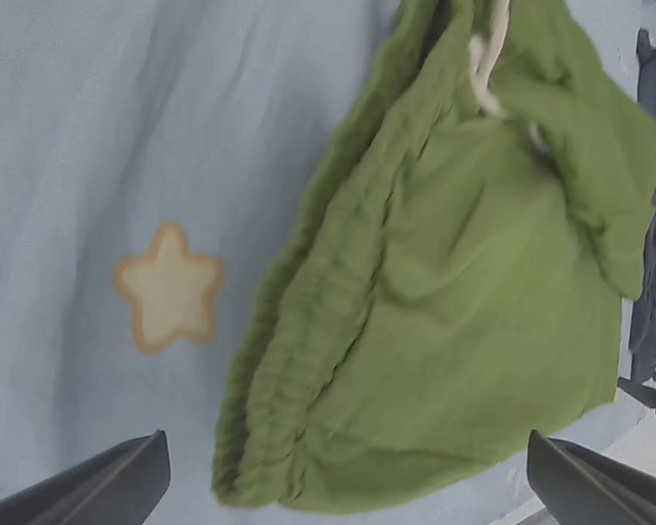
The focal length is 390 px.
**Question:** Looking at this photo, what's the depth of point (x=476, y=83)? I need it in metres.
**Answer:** 0.160

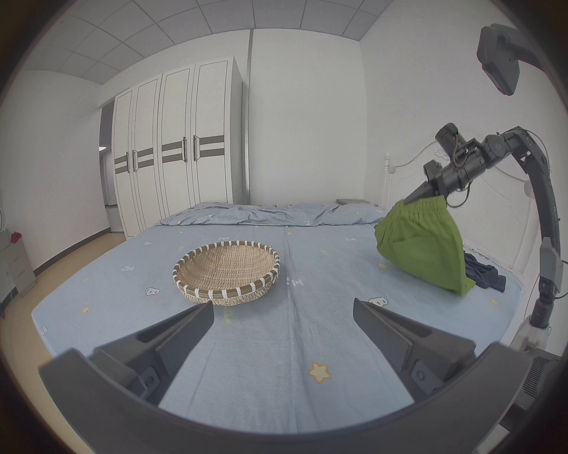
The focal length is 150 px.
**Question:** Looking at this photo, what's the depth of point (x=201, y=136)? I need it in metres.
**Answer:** 1.182

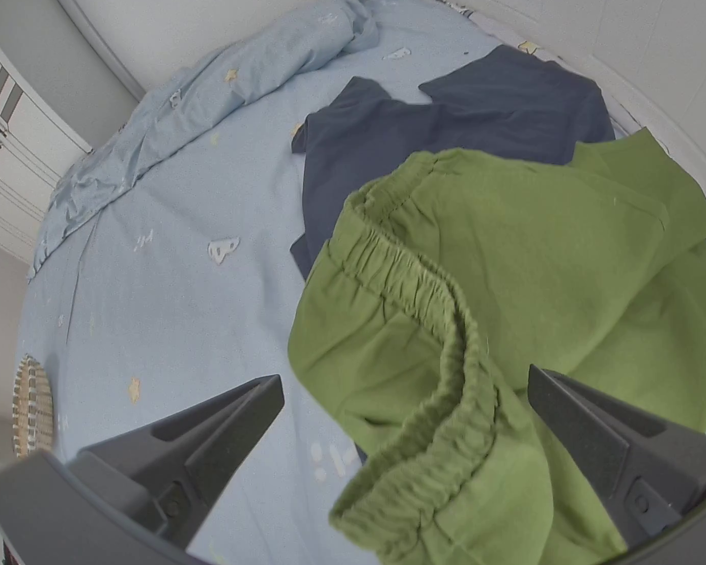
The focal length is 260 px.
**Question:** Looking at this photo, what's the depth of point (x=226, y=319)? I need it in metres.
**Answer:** 0.280

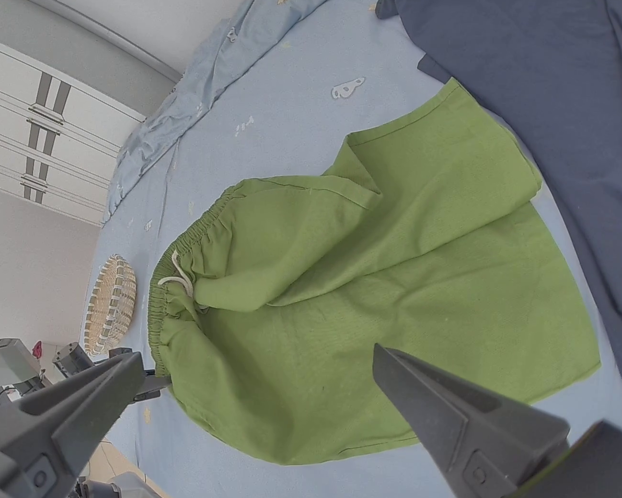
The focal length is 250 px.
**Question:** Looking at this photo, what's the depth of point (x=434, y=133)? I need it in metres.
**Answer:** 0.216

